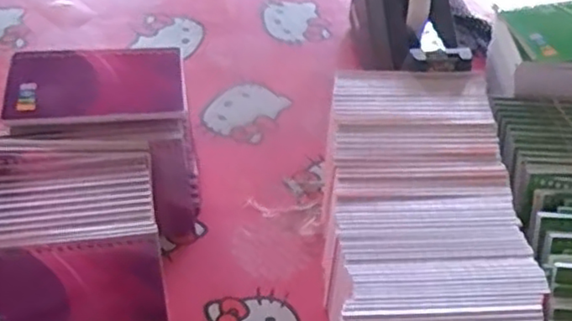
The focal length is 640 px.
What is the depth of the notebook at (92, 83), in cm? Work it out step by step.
Endpoints: (5, 90), (184, 84)
True span ~ 13.9 cm
Apparent span = sqrt((184 - 5)**2 + (90 - 84)**2) = 179 px
Distance = focal length * true span / apparent span = 640 * 13.9 / 179 = 49.7 cm
